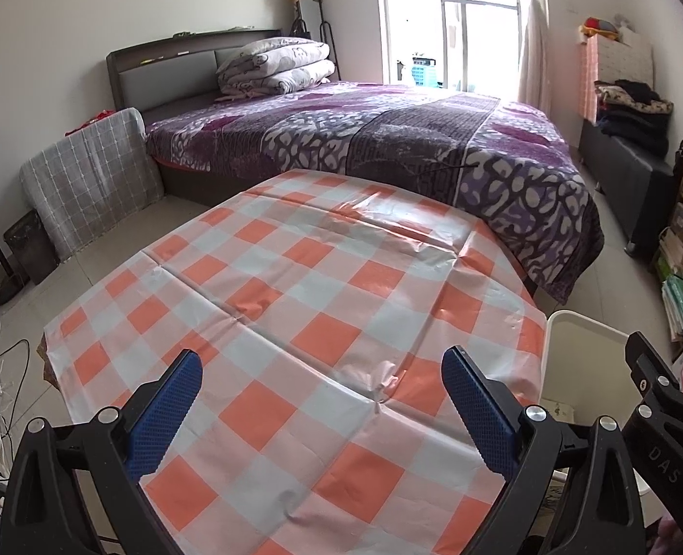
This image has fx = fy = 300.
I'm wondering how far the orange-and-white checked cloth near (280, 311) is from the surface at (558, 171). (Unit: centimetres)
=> 58.3
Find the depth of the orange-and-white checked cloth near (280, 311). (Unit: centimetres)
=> 34.6
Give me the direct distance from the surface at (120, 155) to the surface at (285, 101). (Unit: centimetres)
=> 84.2
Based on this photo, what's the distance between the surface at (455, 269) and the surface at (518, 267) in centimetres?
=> 26.7
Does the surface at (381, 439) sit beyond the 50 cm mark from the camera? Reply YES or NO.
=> NO
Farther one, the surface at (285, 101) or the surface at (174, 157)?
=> surface at (285, 101)
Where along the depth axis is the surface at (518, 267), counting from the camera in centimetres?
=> 53.2
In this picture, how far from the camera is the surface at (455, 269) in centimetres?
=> 37.0
